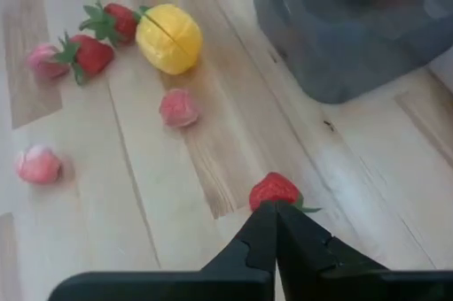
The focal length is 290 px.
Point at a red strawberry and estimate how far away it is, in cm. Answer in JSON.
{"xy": [113, 21], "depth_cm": 24.1}
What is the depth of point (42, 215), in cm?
21.2
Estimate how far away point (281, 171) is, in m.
0.203
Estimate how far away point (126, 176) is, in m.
0.215
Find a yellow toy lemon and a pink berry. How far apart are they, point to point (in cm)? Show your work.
Yellow toy lemon: at (169, 34), depth ≈ 20.8 cm
Pink berry: at (179, 111), depth ≈ 20.6 cm
Offset across the image ≈ 5.7 cm
Depth offset = 20.8 - 20.6 = 0.2 cm
Distance = sqrt(offset across the image^2 + depth offset^2) = sqrt(5.7^2 + 0.2^2) = 5.7 cm
